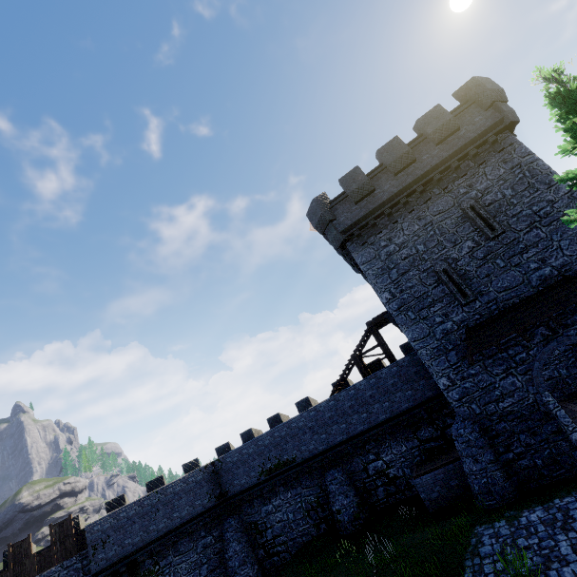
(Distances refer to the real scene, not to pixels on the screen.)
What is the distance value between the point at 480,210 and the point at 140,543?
27.6m

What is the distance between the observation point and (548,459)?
12.0 meters

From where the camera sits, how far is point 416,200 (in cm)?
1666

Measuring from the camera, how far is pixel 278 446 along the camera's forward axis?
20365 millimetres

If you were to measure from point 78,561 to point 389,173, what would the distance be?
29346mm

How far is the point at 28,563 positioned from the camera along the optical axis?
17.7m

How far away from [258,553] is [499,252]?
2333 cm

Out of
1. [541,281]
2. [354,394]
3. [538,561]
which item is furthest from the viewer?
[354,394]

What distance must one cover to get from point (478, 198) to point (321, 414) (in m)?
15.3

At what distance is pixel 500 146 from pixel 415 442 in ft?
54.0

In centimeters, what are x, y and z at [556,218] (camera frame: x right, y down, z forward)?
(1219, -320, 1380)

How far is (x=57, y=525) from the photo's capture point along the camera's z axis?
742 inches

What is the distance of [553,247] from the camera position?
13.6 m

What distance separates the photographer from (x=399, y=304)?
15954 mm

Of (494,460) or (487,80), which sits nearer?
(494,460)

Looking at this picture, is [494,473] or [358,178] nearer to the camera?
[494,473]

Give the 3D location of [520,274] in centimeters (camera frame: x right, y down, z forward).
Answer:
(1067, -66, 1395)

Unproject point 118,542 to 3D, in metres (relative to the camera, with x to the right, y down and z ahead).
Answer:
(-10.51, 15.69, 18.82)

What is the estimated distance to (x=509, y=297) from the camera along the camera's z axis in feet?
45.8

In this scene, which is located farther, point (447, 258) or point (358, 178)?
point (358, 178)

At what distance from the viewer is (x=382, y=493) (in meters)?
17.7

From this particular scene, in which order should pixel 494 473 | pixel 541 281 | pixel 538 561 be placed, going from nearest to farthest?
pixel 538 561
pixel 494 473
pixel 541 281

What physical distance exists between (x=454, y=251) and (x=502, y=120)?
273 inches
